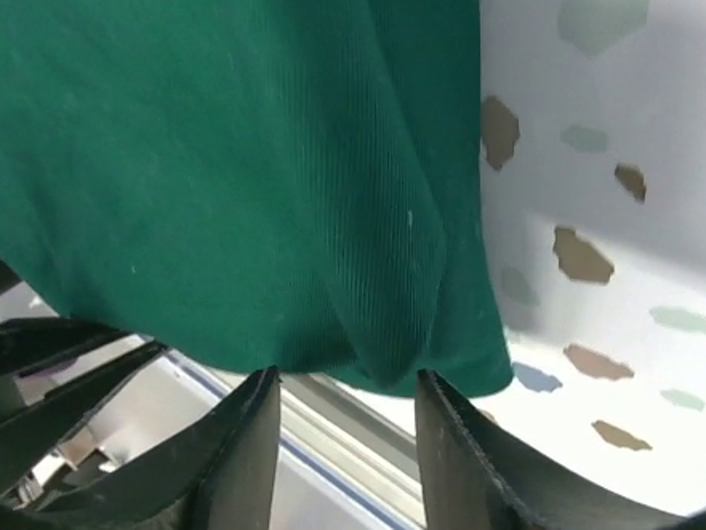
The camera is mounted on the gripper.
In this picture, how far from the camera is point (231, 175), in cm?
17.0 centimetres

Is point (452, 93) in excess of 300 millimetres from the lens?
No

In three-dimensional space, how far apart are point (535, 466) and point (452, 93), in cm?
9.6 centimetres

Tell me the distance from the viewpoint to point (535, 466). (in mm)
85 millimetres

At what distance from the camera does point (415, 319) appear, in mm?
138 millimetres

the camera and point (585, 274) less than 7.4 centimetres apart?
No

